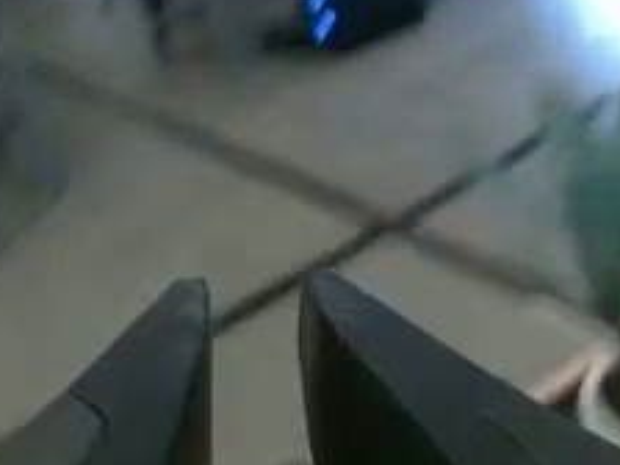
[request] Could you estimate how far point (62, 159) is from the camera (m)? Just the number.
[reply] 3.29
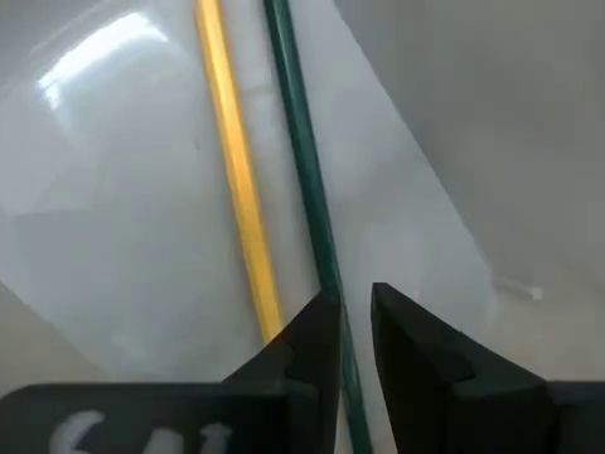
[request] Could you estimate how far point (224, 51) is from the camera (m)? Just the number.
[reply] 0.12
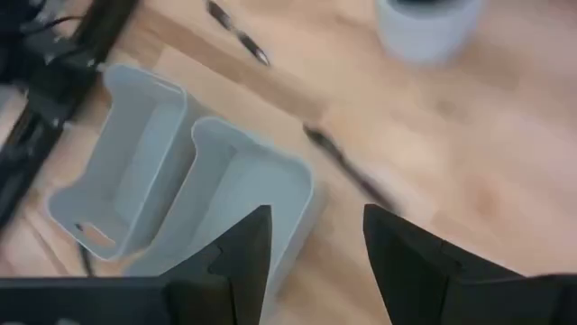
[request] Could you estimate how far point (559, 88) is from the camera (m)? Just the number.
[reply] 0.26
